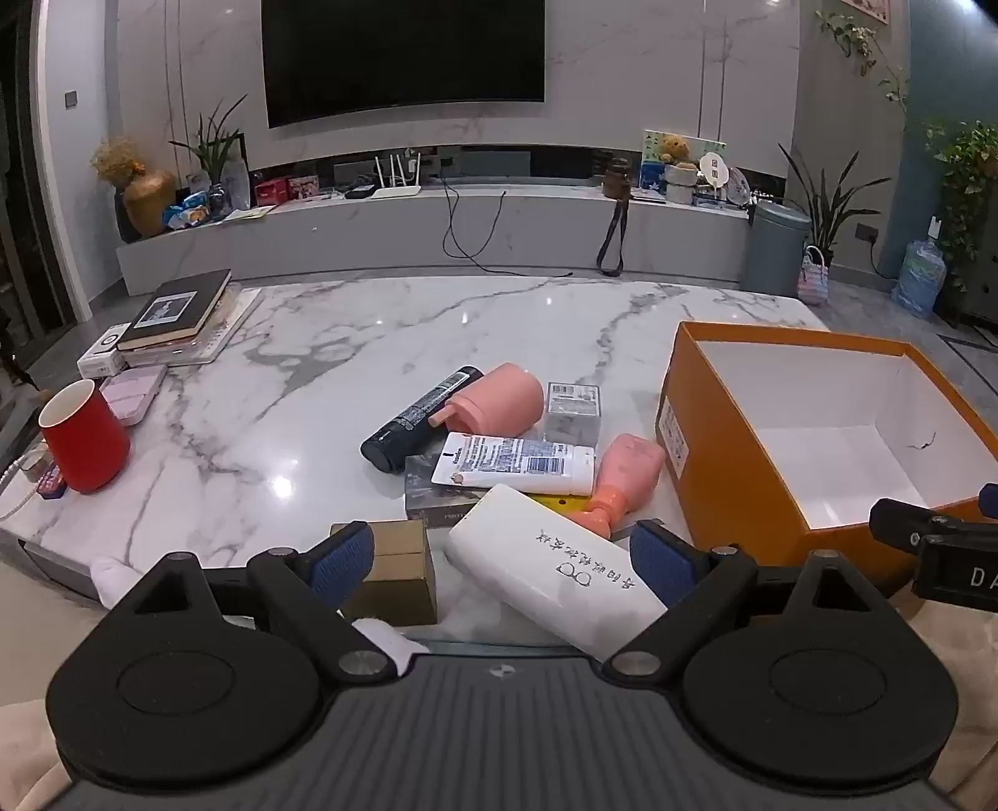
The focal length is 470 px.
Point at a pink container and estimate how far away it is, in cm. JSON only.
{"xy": [503, 400], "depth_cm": 37.3}
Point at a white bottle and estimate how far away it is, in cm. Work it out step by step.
Location: (549, 568)
Edges: (529, 619), (583, 527)
Size in pixels = sqrt((583 - 529)^2 + (619 - 527)^2) = 107 px
Physical size ≈ 6.2 cm
Distance = focal length * physical size / size in pixels = 470 * 6.2 / 107 = 27.2 cm
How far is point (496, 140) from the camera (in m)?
1.72
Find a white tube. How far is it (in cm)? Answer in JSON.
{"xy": [521, 463], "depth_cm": 31.9}
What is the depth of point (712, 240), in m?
1.70
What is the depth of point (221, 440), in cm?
40.6
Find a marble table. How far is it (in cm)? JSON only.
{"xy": [437, 325], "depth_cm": 58.1}
